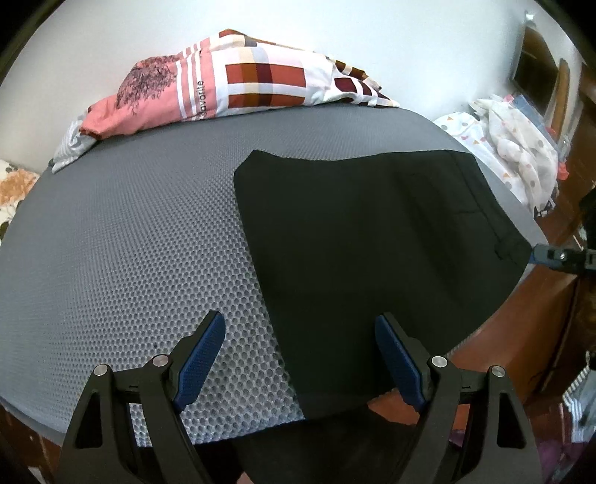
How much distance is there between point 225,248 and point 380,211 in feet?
0.46

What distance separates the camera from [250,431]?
0.370 ft

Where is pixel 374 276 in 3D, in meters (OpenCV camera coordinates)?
(0.054, 0.018, 0.155)

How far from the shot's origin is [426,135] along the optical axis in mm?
450

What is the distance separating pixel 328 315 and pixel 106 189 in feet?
1.14

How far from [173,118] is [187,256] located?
0.35 metres

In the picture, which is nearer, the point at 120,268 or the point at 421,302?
the point at 421,302

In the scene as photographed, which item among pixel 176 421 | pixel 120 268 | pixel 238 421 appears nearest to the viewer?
pixel 176 421

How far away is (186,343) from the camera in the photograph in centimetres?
8.4

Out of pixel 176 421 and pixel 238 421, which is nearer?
pixel 176 421

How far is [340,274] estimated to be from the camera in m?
0.16

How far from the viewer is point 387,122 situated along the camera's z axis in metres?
0.46

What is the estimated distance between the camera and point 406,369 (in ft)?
0.24

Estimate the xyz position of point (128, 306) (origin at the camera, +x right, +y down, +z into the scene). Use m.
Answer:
(-0.145, 0.047, 0.151)

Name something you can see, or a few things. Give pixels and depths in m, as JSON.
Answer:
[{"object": "grey mat", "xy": [111, 231], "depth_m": 0.196}]

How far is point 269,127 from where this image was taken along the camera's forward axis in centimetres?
36.3

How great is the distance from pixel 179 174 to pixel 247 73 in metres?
0.26

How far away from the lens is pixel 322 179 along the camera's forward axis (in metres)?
0.21
